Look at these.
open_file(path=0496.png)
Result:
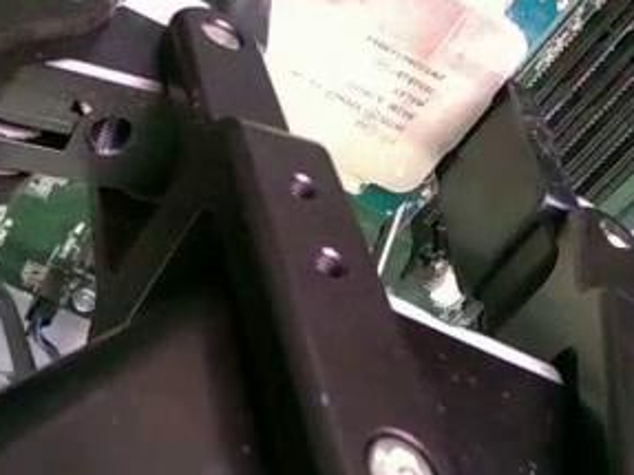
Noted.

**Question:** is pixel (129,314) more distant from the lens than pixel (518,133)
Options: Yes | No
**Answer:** No

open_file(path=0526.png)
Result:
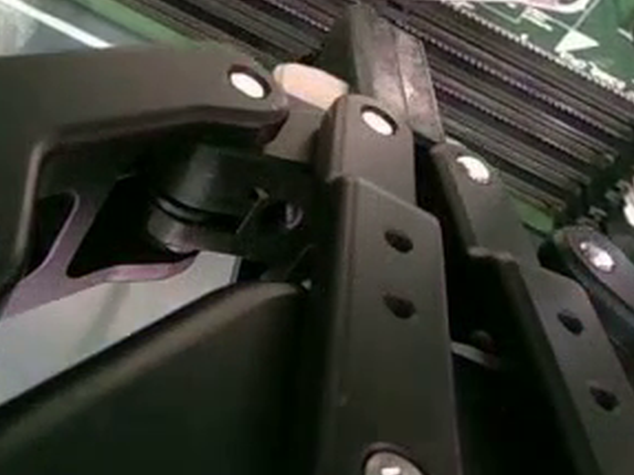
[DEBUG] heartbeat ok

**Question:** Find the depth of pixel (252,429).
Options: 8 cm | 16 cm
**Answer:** 8 cm

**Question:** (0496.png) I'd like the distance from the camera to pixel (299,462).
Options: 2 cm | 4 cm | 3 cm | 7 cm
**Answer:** 7 cm

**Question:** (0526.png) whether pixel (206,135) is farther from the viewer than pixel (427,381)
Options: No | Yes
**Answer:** Yes

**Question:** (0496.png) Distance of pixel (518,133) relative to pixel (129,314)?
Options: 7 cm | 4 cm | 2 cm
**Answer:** 7 cm

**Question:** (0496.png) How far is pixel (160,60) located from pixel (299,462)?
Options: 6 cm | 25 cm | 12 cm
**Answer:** 6 cm

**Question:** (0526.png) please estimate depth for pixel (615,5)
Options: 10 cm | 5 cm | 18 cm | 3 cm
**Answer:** 18 cm

